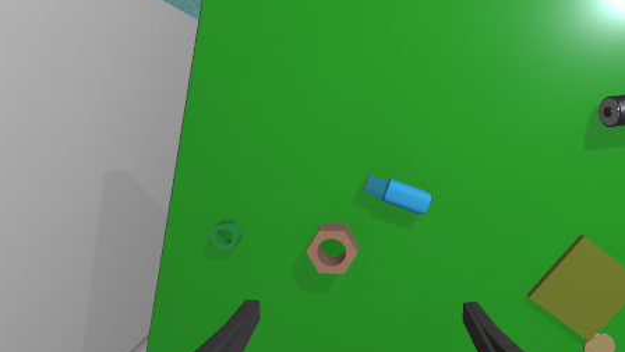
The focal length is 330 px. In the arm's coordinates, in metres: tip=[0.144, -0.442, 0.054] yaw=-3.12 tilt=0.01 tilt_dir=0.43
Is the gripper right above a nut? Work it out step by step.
Nut: at (327, 260)
Where the gripper would land: (363, 234)
Offset right in the image ≈ -0.026 m
Offset up in the image ≈ -0.017 m
Image right, in the arm's axes = (cos(yaw), sin(yaw)) = (cos(-3.12), sin(-3.12)) = (-1.000, -0.022)
Image up, in the arm's axes = (-sin(yaw), cos(yaw)) = (0.022, -1.000)
Move = offset right × image right + offset up × image up = -0.026 × (-1.000, -0.022) + (-0.017) × (0.022, -1.000) = (0.026, 0.018) m
Target = tip + move = (0.144, -0.442) + (0.026, 0.018) = (0.170, -0.424) m
Distance to move = √(0.026² + 0.018²) = 0.032 m
Lined up (within 0.02 m)? 0.032 ≥ 0.02, so no
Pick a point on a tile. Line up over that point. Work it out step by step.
Tile: at (585, 288)
Where the gripper would land: (363, 234)
Offset right in the image ≈ 0.170 m
Offset up in the image ≈ -0.040 m
Image right, in the arm's axes = (cos(yaw), sin(yaw)) = (cos(-3.12), sin(-3.12)) = (-1.000, -0.022)
Image up, in the arm's axes = (-sin(yaw), cos(yaw)) = (0.022, -1.000)
Move = offset right × image right + offset up × image up = 0.170 × (-1.000, -0.022) + (-0.040) × (0.022, -1.000) = (-0.171, 0.036) m
Target = tip + move = (0.144, -0.442) + (-0.171, 0.036) = (-0.027, -0.406) m
Distance to move = √((-0.171)² + 0.036²) = 0.175 m
Lined up already (within 0.02 m)? 0.175 ≥ 0.02, so no
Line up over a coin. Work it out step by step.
Coin: at (599, 347)
Where the gripper would land: (363, 234)
Offset right in the image ≈ 0.188 m
Offset up in the image ≈ -0.090 m
Image right, in the arm's axes = (cos(yaw), sin(yaw)) = (cos(-3.12), sin(-3.12)) = (-1.000, -0.022)
Image up, in the arm's axes = (-sin(yaw), cos(yaw)) = (0.022, -1.000)
Move = offset right × image right + offset up × image up = 0.188 × (-1.000, -0.022) + (-0.090) × (0.022, -1.000) = (-0.190, 0.086) m
Target = tip + move = (0.144, -0.442) + (-0.190, 0.086) = (-0.046, -0.356) m
Distance to move = √((-0.190)² + 0.086²) = 0.209 m
Lined up already (within 0.02 m)? 0.209 ≥ 0.02, so no
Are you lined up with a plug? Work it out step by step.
Plug: at (399, 194)
Where the gripper would land: (363, 234)
Offset right in the image ≈ 0.026 m
Offset up in the image ≈ 0.034 m
Image right, in the arm's axes = (cos(yaw), sin(yaw)) = (cos(-3.12), sin(-3.12)) = (-1.000, -0.022)
Image up, in the arm's axes = (-sin(yaw), cos(yaw)) = (0.022, -1.000)
Move = offset right × image right + offset up × image up = 0.026 × (-1.000, -0.022) + 0.034 × (0.022, -1.000) = (-0.025, -0.035) m
Target = tip + move = (0.144, -0.442) + (-0.025, -0.035) = (0.119, -0.477) m
Distance to move = √((-0.025)² + (-0.035)²) = 0.043 m
Lined up (within 0.02 m)? 0.043 ≥ 0.02, so no
